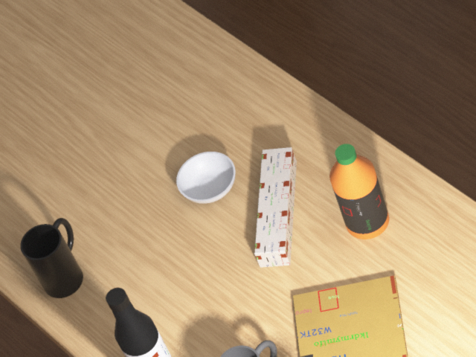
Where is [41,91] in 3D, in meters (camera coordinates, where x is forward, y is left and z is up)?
(3.214, 0.338, 0.150)

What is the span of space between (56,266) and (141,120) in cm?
35.3

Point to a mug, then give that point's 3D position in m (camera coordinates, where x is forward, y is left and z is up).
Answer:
(53, 258), at (2.867, 0.283, -0.122)

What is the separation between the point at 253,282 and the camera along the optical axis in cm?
287.8

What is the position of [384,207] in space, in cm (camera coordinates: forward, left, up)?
(285.0, -22.2, -4.4)

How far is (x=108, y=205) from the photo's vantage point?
3033 mm

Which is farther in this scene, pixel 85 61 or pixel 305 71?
pixel 305 71

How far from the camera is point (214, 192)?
9.817 ft

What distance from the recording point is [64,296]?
2.944 meters

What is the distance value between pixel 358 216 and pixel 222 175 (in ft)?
0.932

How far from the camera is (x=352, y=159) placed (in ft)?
9.015

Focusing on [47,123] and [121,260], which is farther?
[47,123]

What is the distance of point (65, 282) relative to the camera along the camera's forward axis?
291.8 centimetres

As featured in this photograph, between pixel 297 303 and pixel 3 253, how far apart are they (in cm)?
51.7

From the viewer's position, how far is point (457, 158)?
368.9 cm

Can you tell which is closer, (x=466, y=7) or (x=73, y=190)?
(x=73, y=190)

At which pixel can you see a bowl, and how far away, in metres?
(206, 177), 3.014 metres

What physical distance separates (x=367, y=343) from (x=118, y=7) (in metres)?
0.863

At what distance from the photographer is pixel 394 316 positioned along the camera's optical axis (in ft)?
9.068
